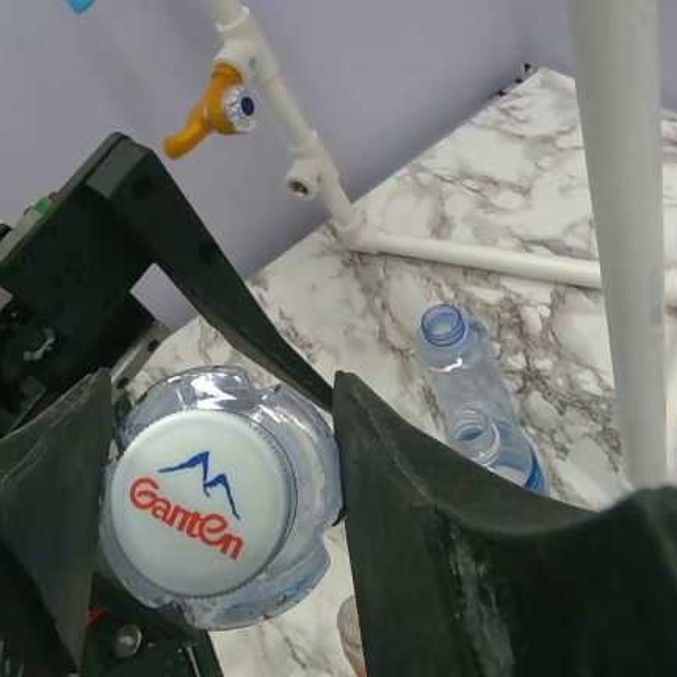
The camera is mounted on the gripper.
> Hey, how wide's the white cap in centimeters?
Approximately 3.4 centimetres.
> What is the distance between the camera and the white cap in centimeters?
Approximately 11.4 centimetres.
